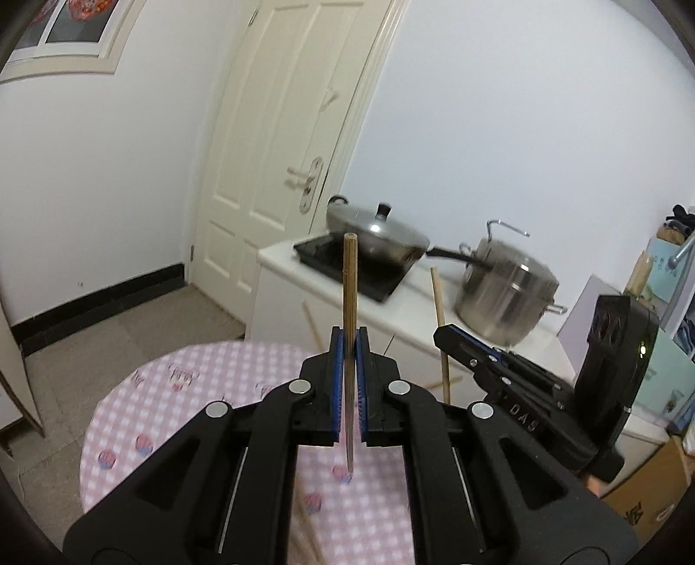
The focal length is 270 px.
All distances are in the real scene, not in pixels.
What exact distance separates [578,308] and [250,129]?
5.443 feet

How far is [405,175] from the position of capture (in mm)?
934

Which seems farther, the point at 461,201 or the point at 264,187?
the point at 264,187

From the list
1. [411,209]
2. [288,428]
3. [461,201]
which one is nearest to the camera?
[288,428]

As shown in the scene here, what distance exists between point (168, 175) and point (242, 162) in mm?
488

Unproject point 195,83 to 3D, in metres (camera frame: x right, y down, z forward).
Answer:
(-0.850, -1.010, 1.036)

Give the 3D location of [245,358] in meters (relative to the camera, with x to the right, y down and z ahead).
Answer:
(-0.184, 0.160, 0.430)

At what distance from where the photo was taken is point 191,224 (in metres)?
1.47

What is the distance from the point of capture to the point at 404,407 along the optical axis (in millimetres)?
74

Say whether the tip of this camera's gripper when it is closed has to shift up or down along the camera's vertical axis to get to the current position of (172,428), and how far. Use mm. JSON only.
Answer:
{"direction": "down", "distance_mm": 181}

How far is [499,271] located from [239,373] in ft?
2.01

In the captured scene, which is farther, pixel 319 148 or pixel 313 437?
pixel 319 148

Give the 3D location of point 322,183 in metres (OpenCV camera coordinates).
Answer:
(-0.114, -0.347, 1.067)

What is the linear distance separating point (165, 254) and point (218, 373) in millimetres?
1454

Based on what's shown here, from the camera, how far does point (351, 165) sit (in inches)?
39.51

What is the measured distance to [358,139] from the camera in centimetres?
96.7

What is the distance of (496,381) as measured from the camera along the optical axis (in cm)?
12.7

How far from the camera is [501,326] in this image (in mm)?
602

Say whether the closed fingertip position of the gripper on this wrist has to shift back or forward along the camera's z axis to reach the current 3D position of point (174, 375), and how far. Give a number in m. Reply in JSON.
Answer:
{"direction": "forward", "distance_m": 0.203}

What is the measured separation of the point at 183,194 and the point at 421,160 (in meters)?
1.36

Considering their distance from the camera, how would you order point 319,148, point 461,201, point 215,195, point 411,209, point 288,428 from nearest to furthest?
point 288,428 < point 461,201 < point 411,209 < point 319,148 < point 215,195

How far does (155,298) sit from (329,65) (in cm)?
159.9

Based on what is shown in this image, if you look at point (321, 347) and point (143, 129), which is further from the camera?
point (143, 129)

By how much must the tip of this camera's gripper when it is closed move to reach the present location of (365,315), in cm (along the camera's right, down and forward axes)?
(3.5, 6.9, 45.3)

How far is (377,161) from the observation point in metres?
0.96

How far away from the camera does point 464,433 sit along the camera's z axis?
0.06 m

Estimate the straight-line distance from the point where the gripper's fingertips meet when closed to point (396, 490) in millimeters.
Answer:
324
